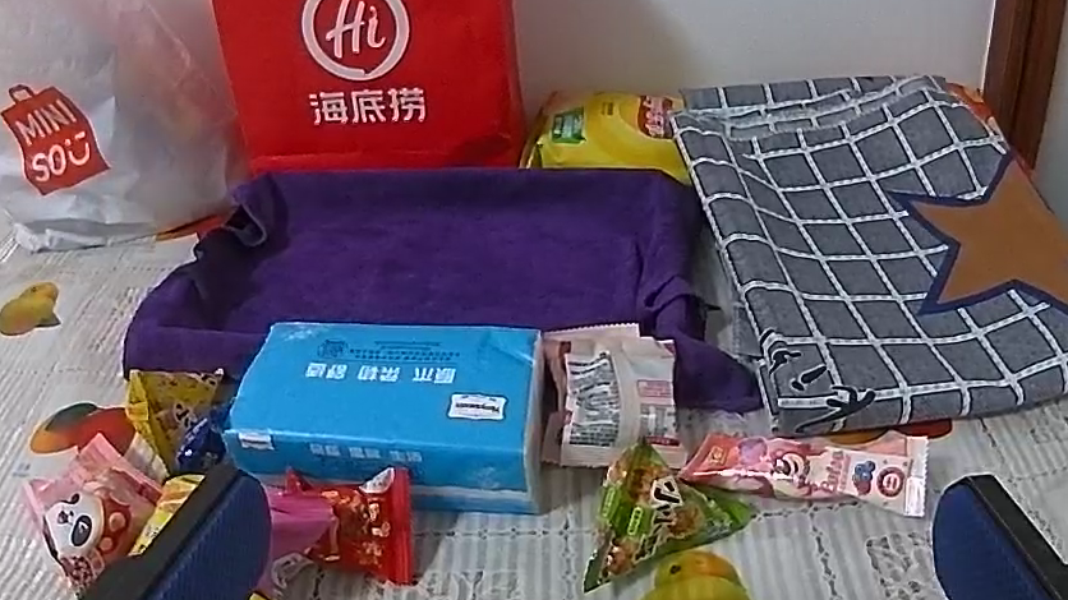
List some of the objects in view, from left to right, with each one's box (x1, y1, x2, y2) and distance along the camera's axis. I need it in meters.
red paper bag: [0, 86, 109, 195], 0.526 m
pink snack packet: [23, 437, 161, 590], 0.296 m
purple towel: [124, 169, 761, 411], 0.558 m
yellow snack bag: [125, 370, 220, 472], 0.367 m
blue box: [225, 323, 543, 512], 0.358 m
red candy packet: [281, 466, 415, 585], 0.336 m
yellow snack bag: [521, 92, 689, 183], 0.625 m
pink snack packet: [542, 324, 686, 469], 0.393 m
green snack packet: [583, 443, 754, 592], 0.329 m
pink snack packet: [680, 431, 930, 517], 0.350 m

